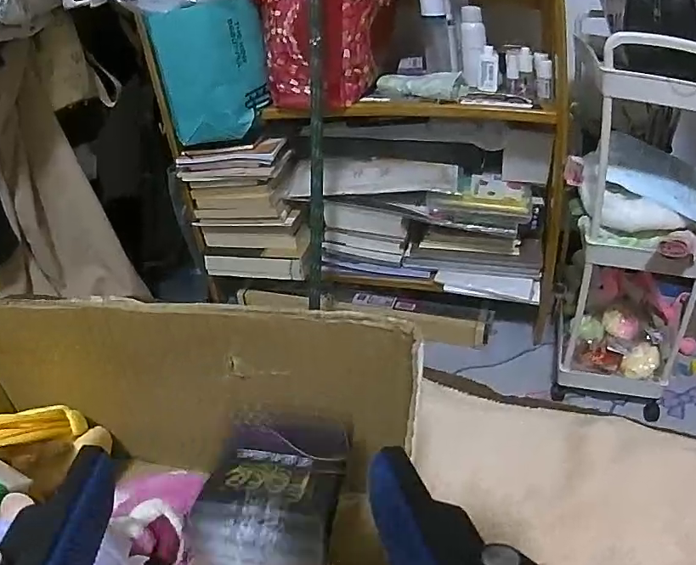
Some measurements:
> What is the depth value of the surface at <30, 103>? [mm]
Around 800 mm.
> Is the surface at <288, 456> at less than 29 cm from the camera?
Yes.
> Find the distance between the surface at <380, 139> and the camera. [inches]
Around 34.8 in.
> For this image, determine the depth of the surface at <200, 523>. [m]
Around 0.160 m.
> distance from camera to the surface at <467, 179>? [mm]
Around 884 mm.
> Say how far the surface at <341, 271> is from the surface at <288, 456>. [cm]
Around 79.3 cm.
